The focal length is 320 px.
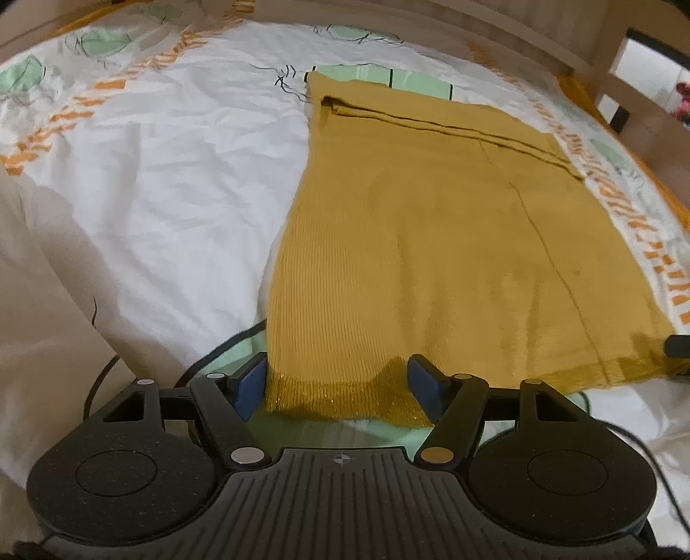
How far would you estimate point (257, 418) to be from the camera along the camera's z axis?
0.128 meters

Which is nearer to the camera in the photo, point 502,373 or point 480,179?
point 502,373

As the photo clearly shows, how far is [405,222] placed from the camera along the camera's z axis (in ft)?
0.684

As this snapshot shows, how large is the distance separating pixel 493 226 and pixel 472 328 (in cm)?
10.3

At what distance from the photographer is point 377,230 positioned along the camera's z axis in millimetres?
198

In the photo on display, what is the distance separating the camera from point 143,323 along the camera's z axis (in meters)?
0.138

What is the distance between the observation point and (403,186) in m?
0.235

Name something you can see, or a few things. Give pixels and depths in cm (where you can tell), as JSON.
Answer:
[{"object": "dark cable", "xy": [224, 349]}, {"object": "white sheet", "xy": [173, 172], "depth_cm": 21.1}]

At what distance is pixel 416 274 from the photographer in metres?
0.181

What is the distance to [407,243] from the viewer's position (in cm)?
19.6

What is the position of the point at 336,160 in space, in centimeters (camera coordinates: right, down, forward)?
(-0.3, -10.1, 24.3)

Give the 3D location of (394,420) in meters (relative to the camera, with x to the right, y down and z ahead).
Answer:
(0.024, 0.059, 0.133)

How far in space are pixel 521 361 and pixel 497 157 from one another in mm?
262

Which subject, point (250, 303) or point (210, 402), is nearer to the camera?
point (210, 402)

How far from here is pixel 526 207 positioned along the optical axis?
253 millimetres

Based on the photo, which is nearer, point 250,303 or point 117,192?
point 250,303

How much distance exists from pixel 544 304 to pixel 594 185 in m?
0.380

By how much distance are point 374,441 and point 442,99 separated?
469mm
